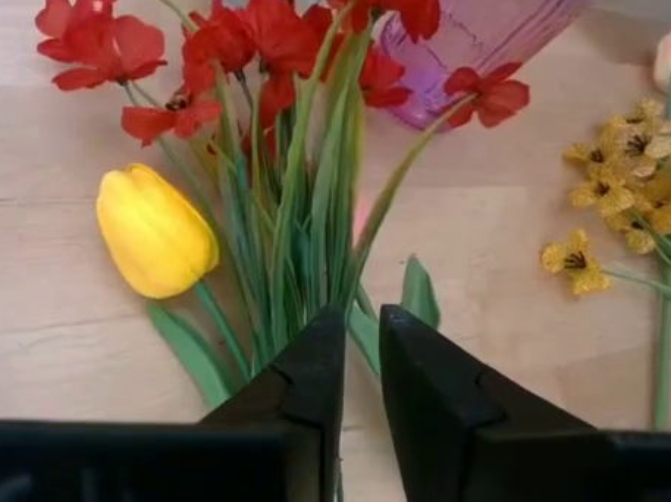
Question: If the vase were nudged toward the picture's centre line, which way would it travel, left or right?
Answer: Left.

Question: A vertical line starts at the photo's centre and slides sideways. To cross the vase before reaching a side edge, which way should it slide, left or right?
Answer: Right.

